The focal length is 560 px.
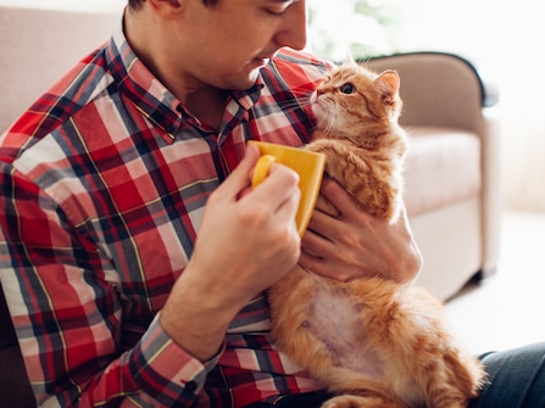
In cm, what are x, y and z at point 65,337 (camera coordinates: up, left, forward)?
(-16, 25, 70)

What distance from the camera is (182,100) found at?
874 mm

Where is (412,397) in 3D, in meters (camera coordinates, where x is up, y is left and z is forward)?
(-0.31, -0.22, 0.88)

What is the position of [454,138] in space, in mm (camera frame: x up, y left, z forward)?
(244, -672, 2008)

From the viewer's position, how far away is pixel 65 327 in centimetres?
70

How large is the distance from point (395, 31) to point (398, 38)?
62mm

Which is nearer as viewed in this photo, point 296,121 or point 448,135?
point 296,121

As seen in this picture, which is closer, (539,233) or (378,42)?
(539,233)

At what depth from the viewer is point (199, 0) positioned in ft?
2.41

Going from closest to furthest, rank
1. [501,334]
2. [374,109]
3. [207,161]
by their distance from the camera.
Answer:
1. [207,161]
2. [374,109]
3. [501,334]

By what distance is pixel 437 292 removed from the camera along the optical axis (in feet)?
6.44

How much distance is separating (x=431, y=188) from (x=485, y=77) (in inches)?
23.9

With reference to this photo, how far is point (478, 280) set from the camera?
7.40 ft

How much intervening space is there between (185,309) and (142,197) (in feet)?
0.62

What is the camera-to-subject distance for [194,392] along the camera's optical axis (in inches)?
26.8

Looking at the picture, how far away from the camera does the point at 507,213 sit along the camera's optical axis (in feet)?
10.4

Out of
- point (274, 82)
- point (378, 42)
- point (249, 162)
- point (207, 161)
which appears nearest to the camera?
point (249, 162)

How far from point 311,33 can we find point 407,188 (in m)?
1.64

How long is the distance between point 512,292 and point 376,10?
1.72 meters

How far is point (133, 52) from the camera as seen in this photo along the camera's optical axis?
2.68 feet

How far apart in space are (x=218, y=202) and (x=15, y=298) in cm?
29

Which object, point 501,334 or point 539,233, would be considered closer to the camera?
point 501,334

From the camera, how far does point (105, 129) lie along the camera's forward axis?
769 mm
